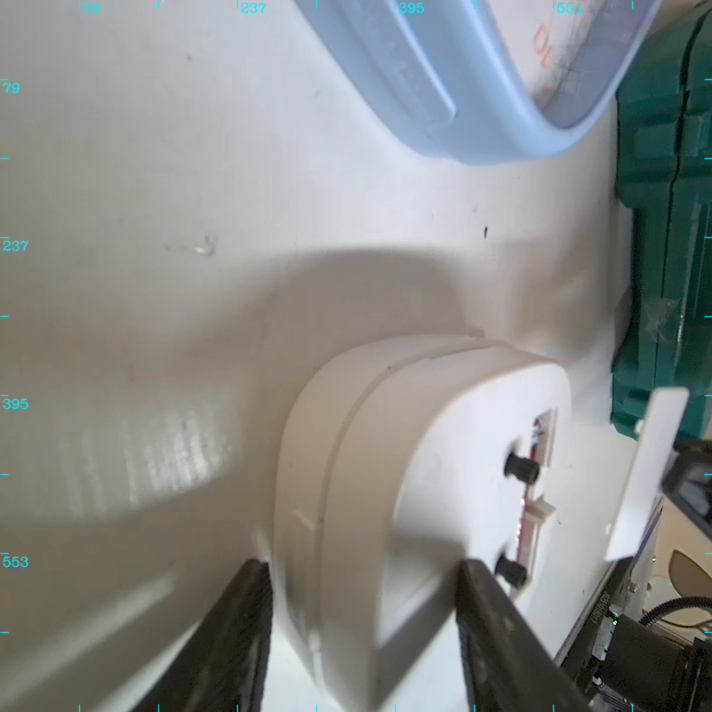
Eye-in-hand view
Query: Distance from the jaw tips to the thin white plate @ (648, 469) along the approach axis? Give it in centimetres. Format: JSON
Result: {"result_cm": 5.2}
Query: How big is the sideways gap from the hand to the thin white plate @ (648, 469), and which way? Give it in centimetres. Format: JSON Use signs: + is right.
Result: {"right_cm": 10.7}
